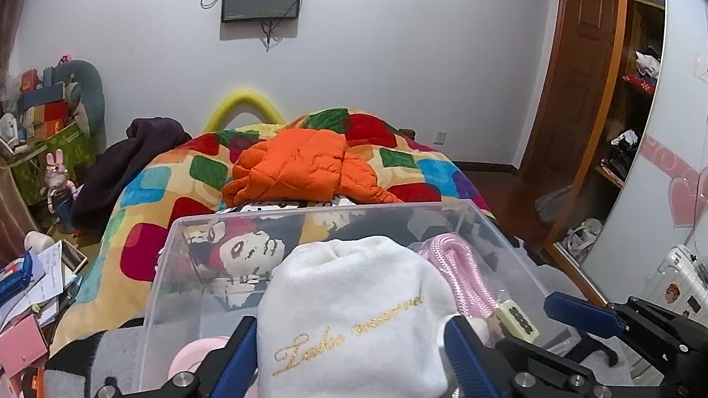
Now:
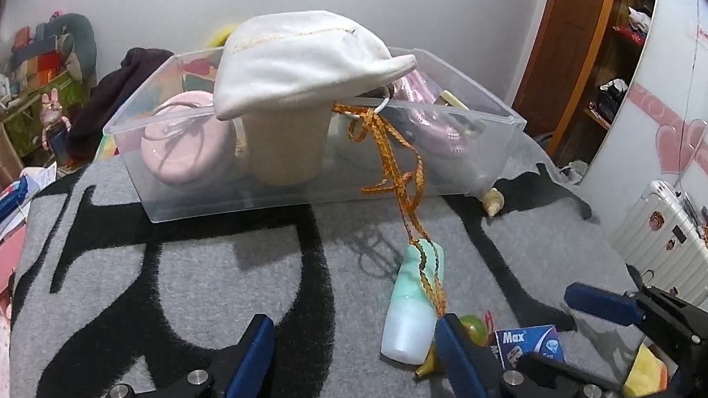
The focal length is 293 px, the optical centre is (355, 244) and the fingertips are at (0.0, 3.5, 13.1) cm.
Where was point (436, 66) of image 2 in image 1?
[480, 228]
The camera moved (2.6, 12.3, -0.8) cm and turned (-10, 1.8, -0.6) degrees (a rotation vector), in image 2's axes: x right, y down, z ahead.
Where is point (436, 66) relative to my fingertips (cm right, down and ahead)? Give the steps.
Match in image 1: (480, 228)
Lens distortion: too large to triangulate
Depth by eye ≈ 23.8 cm
Right of the camera ≈ 7.8 cm
Down from the camera ≈ -17.1 cm
Offset = (right, down, depth) - fingertips = (7.8, -17.1, 23.8) - (0.0, 3.5, 13.1) = (7.8, -20.6, 10.7) cm
Would closing now pinch that exact spot? no
